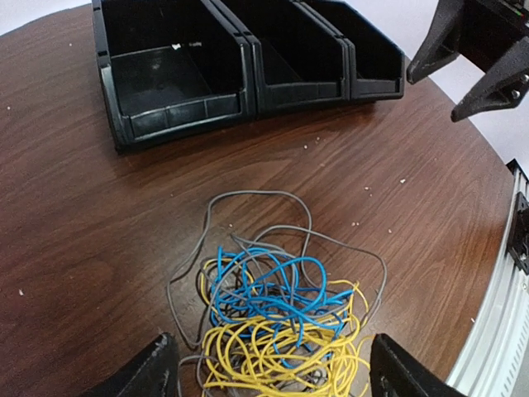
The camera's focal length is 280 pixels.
> my fingertips and the black bin seen at column 175, row 62: how far apart in cm? Round it. Just the number.
31
